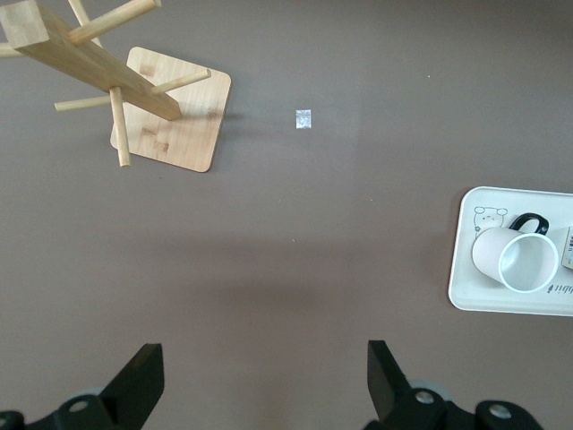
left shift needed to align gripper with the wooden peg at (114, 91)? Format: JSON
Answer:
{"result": true}
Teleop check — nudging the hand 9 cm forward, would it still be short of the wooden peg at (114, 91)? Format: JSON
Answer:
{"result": true}
